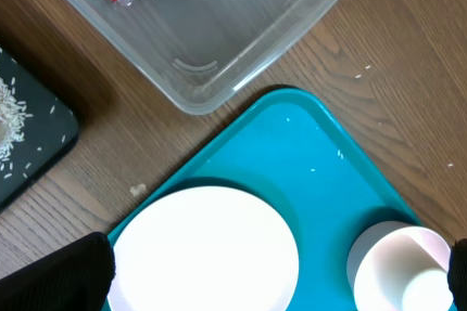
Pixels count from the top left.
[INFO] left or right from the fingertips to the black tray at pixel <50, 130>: Left.
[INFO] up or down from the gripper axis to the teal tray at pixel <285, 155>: Down.
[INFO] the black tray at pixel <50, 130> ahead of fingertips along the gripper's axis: 20.7 cm.
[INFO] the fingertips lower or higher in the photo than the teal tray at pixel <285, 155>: Lower.
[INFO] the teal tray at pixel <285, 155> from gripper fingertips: 27.4 cm.
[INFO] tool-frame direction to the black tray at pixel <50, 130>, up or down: Down.
